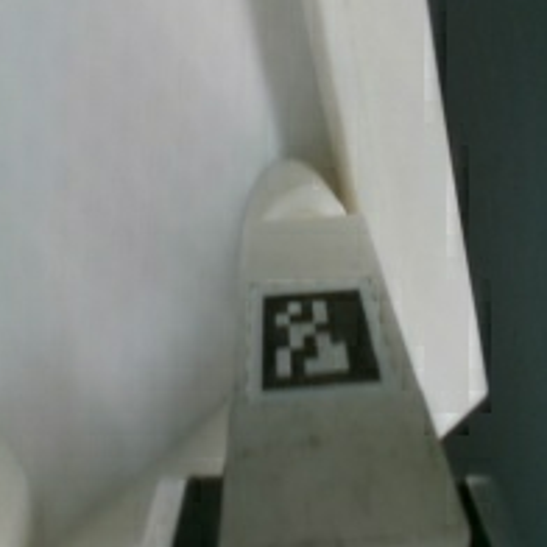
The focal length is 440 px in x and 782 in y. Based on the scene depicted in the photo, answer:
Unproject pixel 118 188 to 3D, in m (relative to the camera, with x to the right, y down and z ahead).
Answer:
(-0.048, -0.015, 0.139)

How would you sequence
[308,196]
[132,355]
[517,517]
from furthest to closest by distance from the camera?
[517,517] → [132,355] → [308,196]

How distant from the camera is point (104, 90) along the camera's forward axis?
0.134 m

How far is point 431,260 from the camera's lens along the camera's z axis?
0.416 feet

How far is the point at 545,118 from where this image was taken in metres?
0.154

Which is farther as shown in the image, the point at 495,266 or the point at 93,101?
the point at 495,266

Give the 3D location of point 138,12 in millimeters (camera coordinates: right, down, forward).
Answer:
(-40, -43, 132)

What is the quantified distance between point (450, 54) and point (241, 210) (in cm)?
7.6

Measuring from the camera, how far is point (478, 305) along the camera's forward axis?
162mm

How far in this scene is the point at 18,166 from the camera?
0.135 metres

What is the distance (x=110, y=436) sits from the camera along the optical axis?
15.1cm

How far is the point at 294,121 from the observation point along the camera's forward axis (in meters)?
0.141

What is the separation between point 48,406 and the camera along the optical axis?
14.8cm

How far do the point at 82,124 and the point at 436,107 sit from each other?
4.05 inches

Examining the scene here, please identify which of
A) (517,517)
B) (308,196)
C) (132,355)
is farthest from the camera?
(517,517)

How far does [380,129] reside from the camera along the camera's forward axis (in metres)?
0.119

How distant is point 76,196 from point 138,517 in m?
0.060

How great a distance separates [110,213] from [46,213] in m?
0.018

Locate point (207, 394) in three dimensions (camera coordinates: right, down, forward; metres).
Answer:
(-0.022, 0.023, 0.153)

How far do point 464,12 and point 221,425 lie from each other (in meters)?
0.112

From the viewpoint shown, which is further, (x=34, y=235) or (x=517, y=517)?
(x=517, y=517)

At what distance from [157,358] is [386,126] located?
3.34 inches
